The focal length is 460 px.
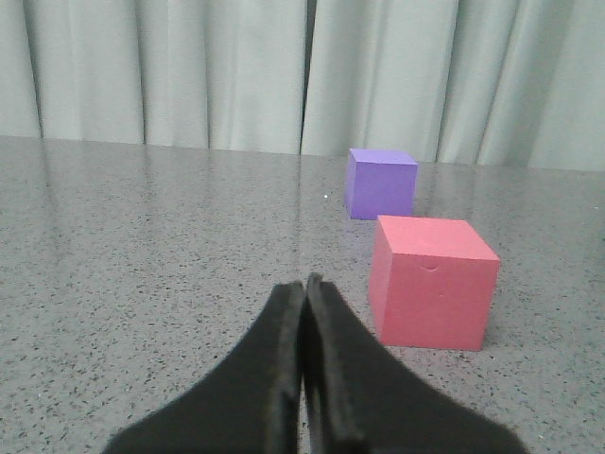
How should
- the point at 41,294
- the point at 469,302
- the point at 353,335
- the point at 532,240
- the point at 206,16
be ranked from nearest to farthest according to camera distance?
the point at 353,335 → the point at 469,302 → the point at 41,294 → the point at 532,240 → the point at 206,16

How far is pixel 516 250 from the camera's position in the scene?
42.0 cm

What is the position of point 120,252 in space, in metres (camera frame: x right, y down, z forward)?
(-0.145, 0.036, 0.369)

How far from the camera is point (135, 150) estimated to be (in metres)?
0.68

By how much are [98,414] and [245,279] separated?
0.14 m

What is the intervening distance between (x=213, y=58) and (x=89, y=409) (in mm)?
558

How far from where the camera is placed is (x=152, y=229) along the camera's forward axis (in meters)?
0.41

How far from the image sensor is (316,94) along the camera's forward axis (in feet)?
2.24

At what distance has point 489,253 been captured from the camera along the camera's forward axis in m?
0.26

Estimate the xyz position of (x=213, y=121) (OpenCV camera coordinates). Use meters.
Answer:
(-0.138, -0.129, 0.711)

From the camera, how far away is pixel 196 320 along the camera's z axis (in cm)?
28.5

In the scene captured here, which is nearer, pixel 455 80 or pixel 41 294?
pixel 41 294

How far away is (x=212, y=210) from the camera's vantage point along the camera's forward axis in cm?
46.8

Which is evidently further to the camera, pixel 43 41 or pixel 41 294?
pixel 43 41

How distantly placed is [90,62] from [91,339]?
0.53 m

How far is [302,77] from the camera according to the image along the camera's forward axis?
0.68 meters

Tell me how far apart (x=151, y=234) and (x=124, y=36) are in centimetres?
38.7

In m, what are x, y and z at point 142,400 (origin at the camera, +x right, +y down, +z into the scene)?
(-0.076, 0.092, 0.222)

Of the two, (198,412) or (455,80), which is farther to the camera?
(455,80)

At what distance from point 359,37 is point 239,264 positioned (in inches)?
17.64

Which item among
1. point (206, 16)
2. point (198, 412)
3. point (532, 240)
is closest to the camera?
point (198, 412)

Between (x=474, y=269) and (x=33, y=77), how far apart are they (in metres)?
0.69

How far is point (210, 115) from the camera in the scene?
0.71 meters
